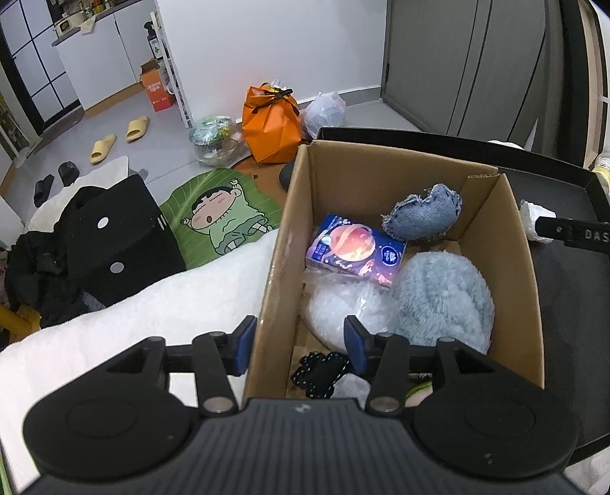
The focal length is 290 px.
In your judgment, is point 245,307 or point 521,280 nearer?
point 521,280

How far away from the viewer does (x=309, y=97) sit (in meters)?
1.11

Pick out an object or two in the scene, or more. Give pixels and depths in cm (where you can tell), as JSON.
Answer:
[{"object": "clear plastic bag", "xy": [347, 308]}, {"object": "black cord", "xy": [322, 371]}, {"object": "printed carton", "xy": [355, 249], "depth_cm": 21.7}, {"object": "cardboard box", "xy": [507, 244], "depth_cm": 15.5}]

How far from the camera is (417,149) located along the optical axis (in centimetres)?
30.3

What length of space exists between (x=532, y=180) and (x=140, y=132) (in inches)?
60.99

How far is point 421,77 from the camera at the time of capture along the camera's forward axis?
95.0 cm

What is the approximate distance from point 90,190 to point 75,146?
998mm

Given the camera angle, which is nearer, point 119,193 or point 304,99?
point 119,193

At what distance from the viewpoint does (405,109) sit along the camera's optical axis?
114.3 cm

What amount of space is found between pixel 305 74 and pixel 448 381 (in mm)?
1232

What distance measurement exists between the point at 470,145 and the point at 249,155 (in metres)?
0.88

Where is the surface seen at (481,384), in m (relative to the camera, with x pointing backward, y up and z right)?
(-0.058, -0.034, 0.047)

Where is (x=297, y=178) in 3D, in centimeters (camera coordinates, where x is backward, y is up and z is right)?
(-17.1, 4.7, -0.3)

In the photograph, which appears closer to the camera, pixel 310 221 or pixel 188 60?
pixel 310 221

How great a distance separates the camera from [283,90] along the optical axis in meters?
0.86

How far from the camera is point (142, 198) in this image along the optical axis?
649 millimetres

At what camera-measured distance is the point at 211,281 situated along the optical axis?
0.795 feet

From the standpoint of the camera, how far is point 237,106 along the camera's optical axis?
100.5 centimetres
